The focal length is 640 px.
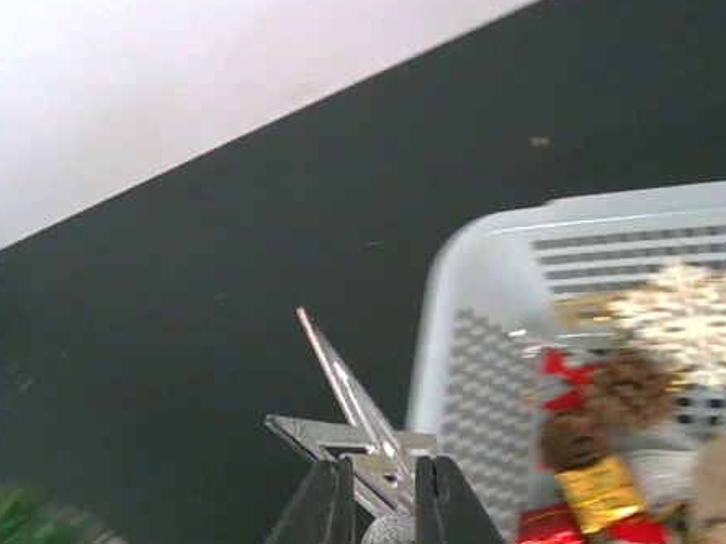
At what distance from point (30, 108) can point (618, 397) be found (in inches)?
22.87

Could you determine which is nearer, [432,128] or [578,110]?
[578,110]

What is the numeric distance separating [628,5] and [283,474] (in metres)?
0.445

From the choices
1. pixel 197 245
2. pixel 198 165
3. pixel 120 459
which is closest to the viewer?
pixel 120 459

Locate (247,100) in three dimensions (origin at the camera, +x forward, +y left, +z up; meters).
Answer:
(0.626, 0.113, 0.168)

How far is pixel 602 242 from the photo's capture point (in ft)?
1.094

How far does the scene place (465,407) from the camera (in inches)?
13.58

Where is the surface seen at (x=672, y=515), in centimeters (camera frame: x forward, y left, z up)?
(31.9, -15.6, -12.3)

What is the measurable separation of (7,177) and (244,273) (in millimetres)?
328

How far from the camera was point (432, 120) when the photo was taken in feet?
1.784

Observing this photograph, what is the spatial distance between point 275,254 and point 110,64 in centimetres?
22.7

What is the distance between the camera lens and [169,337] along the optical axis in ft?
1.978

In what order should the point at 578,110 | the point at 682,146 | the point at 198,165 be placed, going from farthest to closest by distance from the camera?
the point at 198,165
the point at 578,110
the point at 682,146

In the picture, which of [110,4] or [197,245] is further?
[197,245]

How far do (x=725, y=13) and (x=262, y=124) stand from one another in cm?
41.9

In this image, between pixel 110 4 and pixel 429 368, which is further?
pixel 110 4

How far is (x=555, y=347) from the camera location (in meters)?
0.397

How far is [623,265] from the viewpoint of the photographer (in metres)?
0.343

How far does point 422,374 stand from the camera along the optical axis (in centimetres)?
33.7

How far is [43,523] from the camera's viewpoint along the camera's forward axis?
0.310 meters

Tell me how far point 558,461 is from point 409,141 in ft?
0.985

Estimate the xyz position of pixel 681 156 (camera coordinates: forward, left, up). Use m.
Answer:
(0.423, -0.212, 0.077)

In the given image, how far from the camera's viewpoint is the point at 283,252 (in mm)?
572
